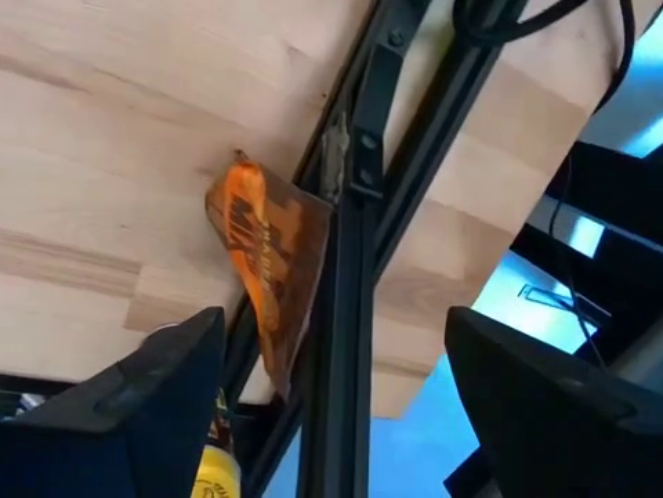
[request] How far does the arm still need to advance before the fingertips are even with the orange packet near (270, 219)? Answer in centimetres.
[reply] 7.5
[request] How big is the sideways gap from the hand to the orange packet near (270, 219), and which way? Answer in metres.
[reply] 0.023 to the left
